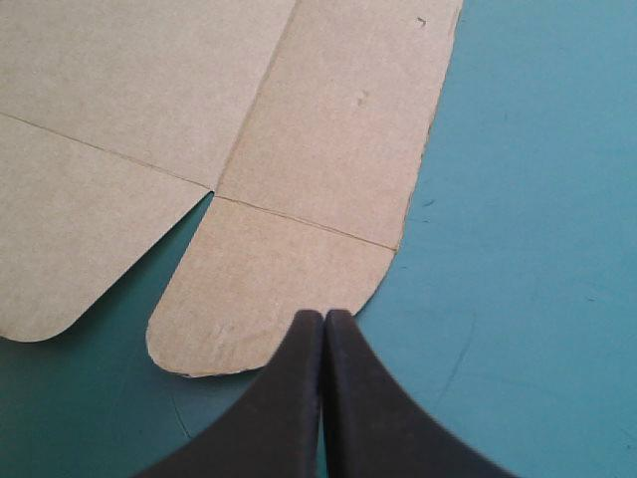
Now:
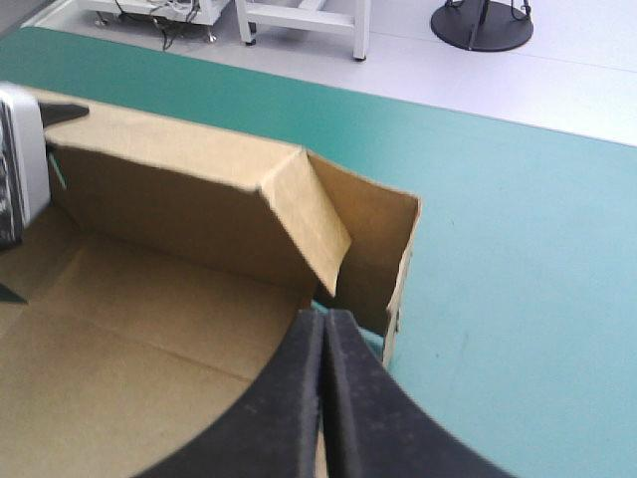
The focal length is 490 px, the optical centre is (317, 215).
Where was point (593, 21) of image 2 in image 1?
out of view
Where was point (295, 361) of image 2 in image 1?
on the gripper
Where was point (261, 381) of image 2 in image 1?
on the gripper
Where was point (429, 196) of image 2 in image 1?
out of view
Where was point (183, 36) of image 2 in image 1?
out of view
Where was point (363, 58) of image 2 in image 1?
out of view
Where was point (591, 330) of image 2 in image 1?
out of view
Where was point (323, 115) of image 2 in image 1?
out of view
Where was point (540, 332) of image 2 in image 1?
out of view
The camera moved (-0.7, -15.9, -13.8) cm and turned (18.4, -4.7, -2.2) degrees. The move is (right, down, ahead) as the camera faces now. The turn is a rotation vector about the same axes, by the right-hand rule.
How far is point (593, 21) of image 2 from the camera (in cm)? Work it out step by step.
In image 1: out of view, so can't triangulate
Depth: about 221.1 cm
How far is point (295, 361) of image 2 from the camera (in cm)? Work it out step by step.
In image 1: it moves with the camera, so can't triangulate
Depth: about 9.2 cm
